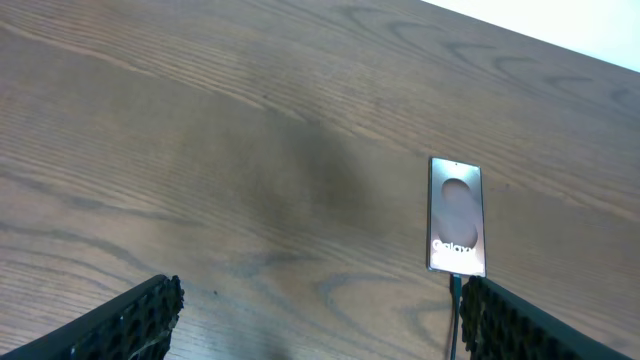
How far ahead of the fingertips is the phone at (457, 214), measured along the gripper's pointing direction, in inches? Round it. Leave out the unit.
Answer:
12
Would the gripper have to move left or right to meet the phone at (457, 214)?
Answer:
right
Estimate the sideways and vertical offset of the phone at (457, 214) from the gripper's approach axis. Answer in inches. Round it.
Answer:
right by 7 and down by 6
